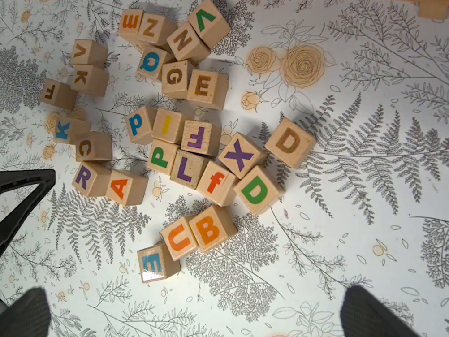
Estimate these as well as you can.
**A person stands in front of the camera, facing it. Which of their hands, left or right, is farther from the white flower-print table cover at 448,203?**
right

**In a selfie-style mirrored version of this photo, is the white flower-print table cover at 448,203 on the left side?**
yes

